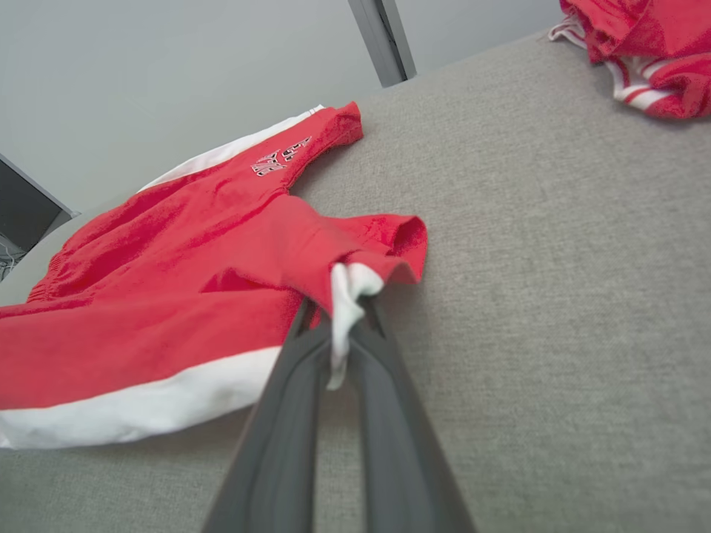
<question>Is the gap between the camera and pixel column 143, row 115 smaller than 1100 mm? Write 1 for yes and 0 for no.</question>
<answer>1</answer>
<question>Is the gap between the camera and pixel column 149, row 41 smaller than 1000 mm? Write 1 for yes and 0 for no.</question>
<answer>1</answer>
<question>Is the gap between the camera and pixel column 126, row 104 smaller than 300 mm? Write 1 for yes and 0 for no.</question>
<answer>0</answer>
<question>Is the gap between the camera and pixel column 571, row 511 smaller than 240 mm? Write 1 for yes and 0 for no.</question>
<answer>1</answer>
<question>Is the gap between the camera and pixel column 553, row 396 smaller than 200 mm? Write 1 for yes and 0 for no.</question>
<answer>1</answer>
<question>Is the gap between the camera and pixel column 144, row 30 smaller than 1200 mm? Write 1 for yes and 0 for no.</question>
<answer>1</answer>
